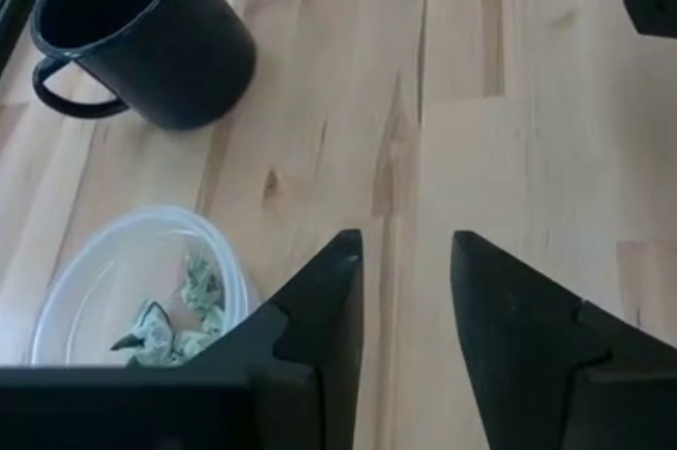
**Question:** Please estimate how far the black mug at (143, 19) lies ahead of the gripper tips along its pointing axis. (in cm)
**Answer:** 17.9

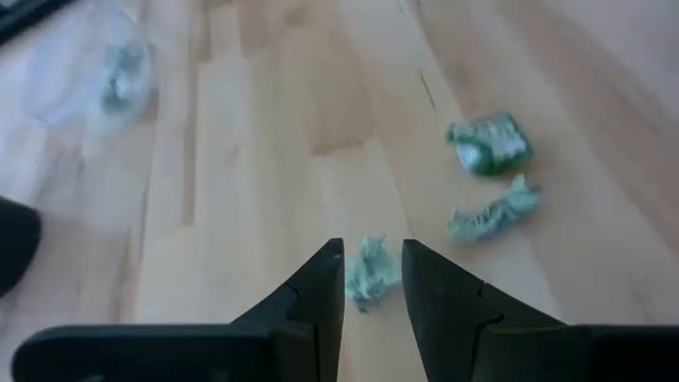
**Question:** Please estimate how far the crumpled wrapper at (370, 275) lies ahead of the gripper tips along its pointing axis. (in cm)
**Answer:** 3.0

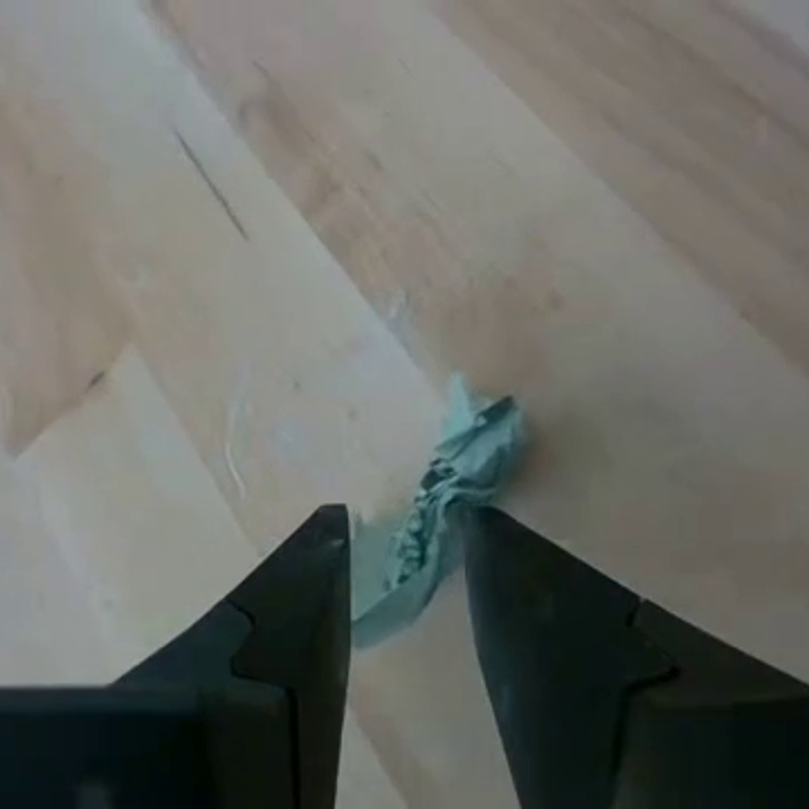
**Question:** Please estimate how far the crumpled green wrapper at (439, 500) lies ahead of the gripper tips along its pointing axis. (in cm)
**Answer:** 0.8

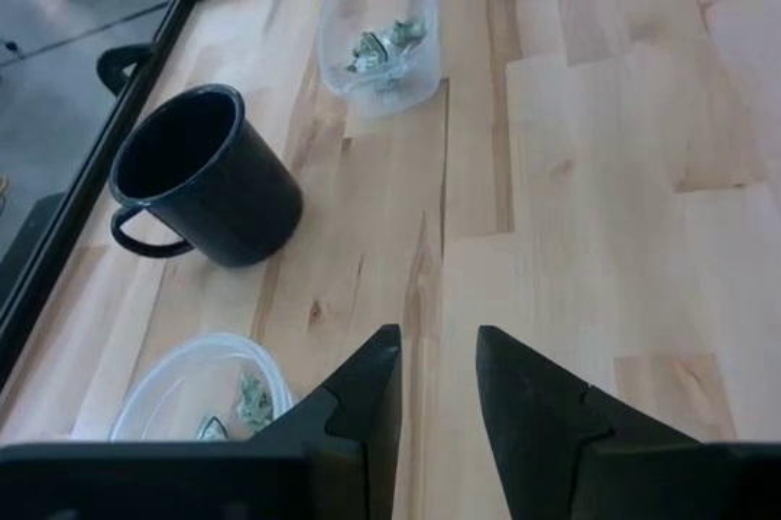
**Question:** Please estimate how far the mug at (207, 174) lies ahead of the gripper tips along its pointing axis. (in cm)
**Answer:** 17.7

